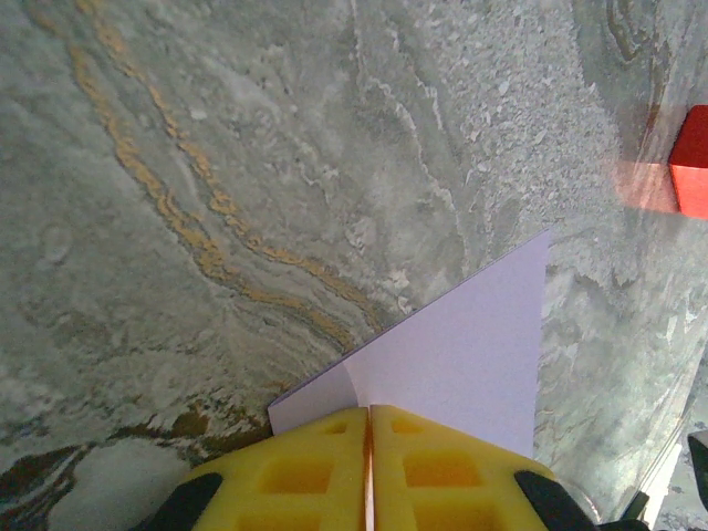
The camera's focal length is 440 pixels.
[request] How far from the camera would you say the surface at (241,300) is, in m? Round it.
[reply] 0.06m
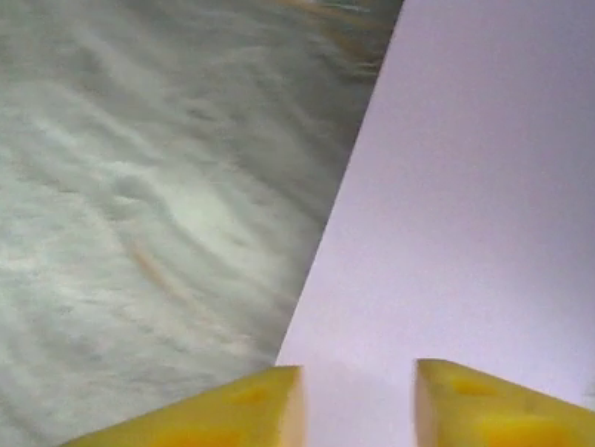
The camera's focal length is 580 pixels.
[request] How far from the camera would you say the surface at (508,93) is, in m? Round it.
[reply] 0.15m
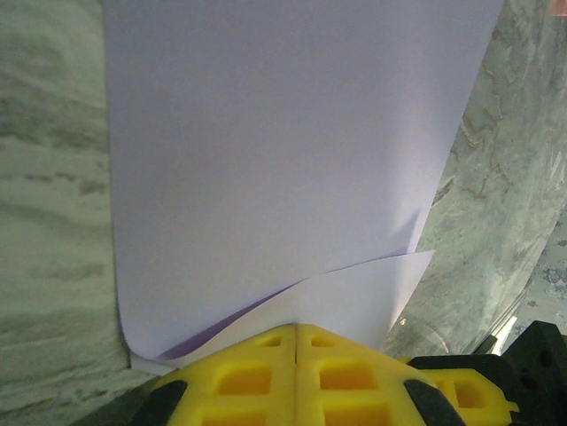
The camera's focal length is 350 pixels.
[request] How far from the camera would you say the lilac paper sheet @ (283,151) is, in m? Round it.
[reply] 0.07m
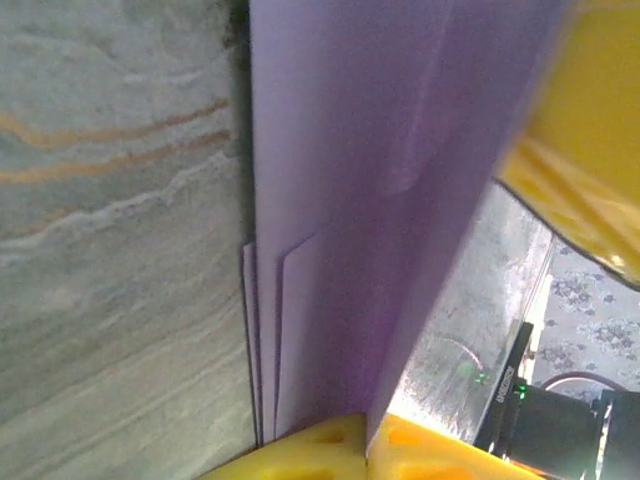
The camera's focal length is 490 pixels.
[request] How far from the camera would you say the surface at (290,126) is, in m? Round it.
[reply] 0.06m
